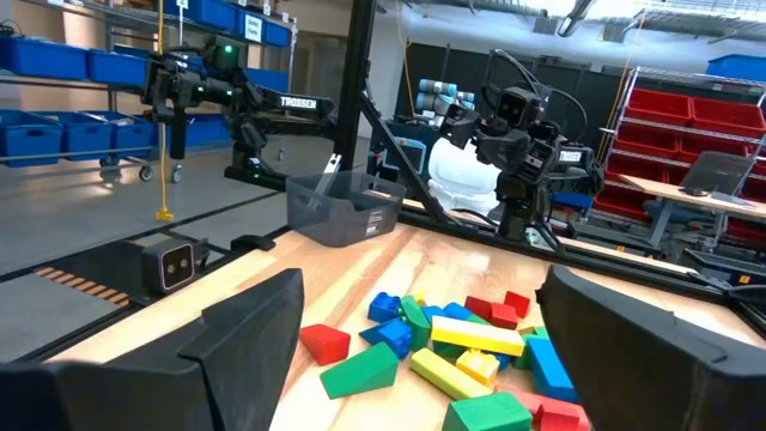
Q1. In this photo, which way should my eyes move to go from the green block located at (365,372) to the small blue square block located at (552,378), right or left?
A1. right

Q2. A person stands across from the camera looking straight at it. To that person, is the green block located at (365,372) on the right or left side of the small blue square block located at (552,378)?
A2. right

